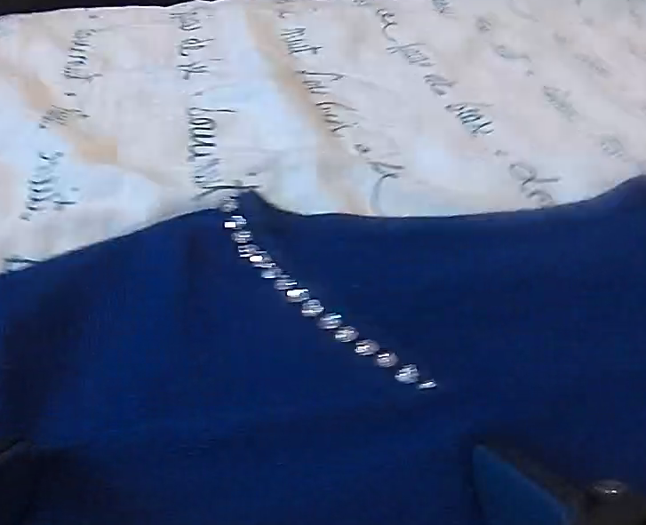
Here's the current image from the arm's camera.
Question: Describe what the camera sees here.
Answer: A dark blue cloth fills most of the view, with a strand of small sparkly stones running diagonally across it. Above it is a whitish fabric with tan streaks and dark cursive writing. Dark parts of the gripper show at the bottom corners.

Question: Determine whether pixel column 153, row 363 is positioned farther from the camera than pixel column 59, row 111. True or false?
Answer: False

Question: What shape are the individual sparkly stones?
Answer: They look small and roundish.

Question: the depth at pixel column 125, row 258 (cm)? A rough figure will do. Don't use digits.
Answer: Twenty centimetres

Question: Depth reading at the point at column 170, row 95 (cm)? A rough figure will do. Don't use digits.
Answer: Thirty-one centimetres

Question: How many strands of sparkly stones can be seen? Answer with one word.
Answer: One

Question: Compute the depth of pixel column 32, row 189 in camera coordinates. I need it in cm. A rough figure will do. Don't use digits.
Answer: Twenty-four centimetres

